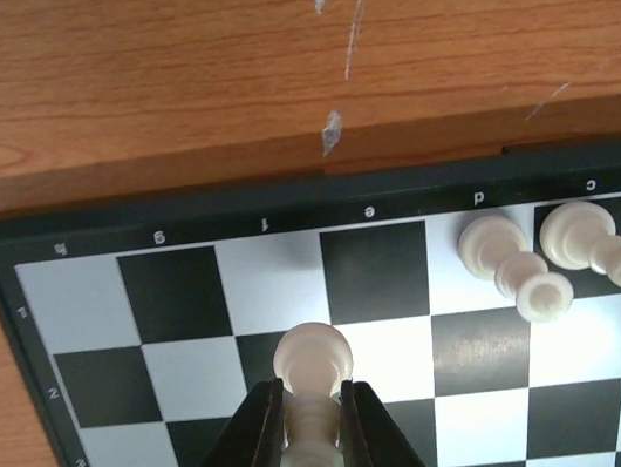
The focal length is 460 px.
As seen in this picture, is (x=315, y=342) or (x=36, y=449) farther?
(x=36, y=449)

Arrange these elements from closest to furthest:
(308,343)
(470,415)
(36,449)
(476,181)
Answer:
(308,343)
(476,181)
(470,415)
(36,449)

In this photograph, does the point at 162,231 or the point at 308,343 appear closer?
the point at 308,343

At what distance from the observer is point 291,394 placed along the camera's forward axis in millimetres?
103

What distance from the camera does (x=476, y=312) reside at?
143mm

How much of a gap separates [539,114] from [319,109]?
6.8 cm

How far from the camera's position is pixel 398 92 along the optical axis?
0.14 meters

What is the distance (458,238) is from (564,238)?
0.03 m

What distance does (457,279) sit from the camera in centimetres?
14.0

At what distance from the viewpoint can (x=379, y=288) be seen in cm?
14.1

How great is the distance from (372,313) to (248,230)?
0.05m

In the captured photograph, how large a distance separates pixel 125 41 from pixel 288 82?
0.164 ft

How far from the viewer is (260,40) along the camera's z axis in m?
0.14

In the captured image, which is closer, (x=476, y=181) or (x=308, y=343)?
(x=308, y=343)

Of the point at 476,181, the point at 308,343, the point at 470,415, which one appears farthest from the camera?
the point at 470,415

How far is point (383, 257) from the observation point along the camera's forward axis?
0.453 ft

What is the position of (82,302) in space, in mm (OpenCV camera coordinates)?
(-73, 22, 146)

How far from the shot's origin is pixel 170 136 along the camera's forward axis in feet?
0.48

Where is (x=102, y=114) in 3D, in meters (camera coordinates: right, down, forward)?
(-0.065, -0.037, 0.144)

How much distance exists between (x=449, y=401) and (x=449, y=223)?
0.208 ft

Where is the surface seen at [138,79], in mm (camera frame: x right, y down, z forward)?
(-52, -47, 140)

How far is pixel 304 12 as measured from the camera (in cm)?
13.3

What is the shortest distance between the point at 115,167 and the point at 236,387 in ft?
0.27
